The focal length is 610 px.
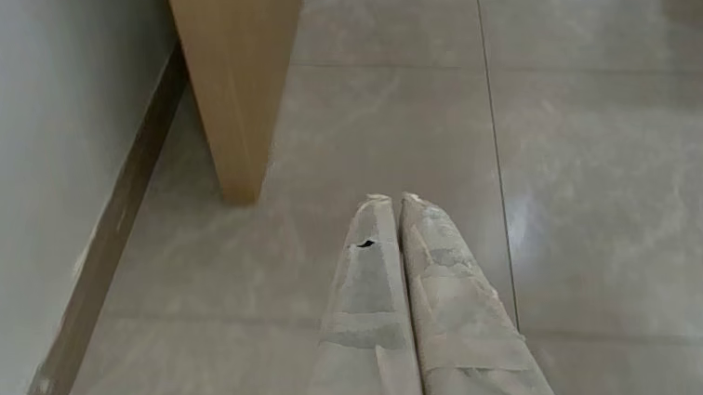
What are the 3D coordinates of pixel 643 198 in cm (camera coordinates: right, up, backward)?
(48.0, -0.3, -100.7)

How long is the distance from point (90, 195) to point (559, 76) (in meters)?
0.90

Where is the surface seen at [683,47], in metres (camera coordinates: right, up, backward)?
(0.686, 0.308, -1.293)

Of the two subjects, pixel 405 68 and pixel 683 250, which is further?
pixel 405 68

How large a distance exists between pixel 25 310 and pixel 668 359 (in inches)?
32.54

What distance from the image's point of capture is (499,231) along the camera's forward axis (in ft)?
3.15

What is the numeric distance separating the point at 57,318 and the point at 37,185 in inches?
7.06

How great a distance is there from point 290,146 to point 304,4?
477mm

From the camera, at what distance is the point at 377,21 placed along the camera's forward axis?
1375mm

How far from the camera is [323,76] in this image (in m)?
1.24

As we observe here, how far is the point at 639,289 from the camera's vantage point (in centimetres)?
88.3

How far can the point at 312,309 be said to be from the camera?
85.5 cm

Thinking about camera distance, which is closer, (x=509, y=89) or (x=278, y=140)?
(x=278, y=140)

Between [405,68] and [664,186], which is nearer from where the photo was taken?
[664,186]

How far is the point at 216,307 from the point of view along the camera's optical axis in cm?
86.7

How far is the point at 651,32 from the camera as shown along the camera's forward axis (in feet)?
4.37

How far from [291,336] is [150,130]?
18.72 inches

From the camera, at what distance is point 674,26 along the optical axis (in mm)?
1352

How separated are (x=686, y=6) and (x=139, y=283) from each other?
130.6 cm

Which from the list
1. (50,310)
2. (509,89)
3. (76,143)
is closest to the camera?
(50,310)

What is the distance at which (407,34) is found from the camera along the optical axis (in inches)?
52.74

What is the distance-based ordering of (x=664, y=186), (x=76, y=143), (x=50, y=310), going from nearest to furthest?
(x=50, y=310) → (x=76, y=143) → (x=664, y=186)

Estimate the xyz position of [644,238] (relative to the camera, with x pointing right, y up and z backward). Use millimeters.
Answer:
(456, -65, -948)
